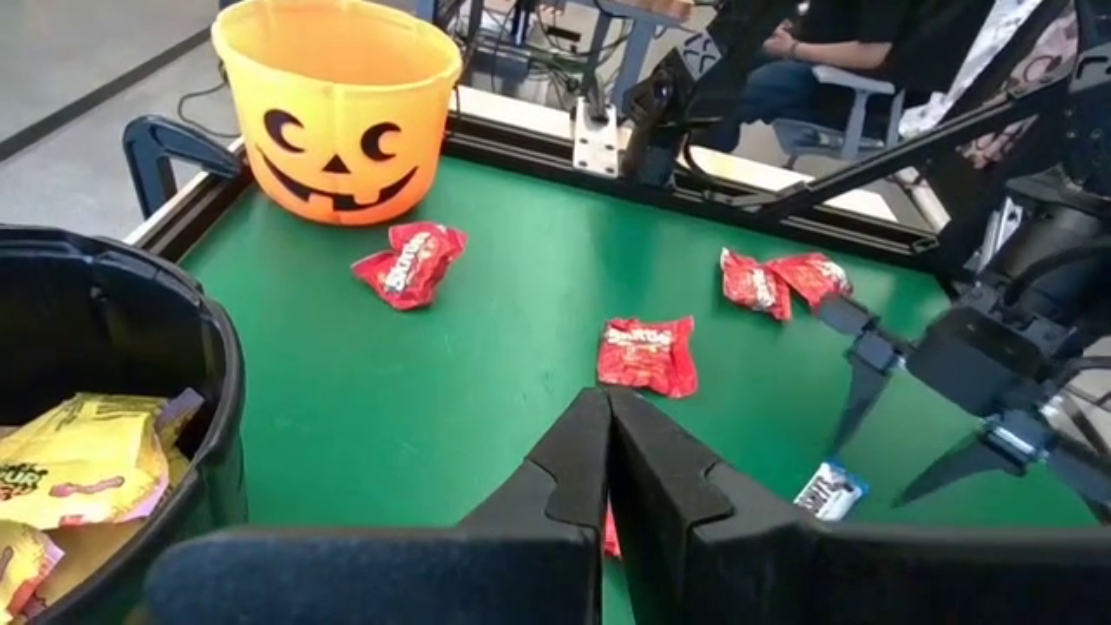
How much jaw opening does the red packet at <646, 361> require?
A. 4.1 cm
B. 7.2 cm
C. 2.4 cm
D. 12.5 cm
B. 7.2 cm
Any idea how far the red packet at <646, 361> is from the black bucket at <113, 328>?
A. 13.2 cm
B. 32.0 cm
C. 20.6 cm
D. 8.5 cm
B. 32.0 cm
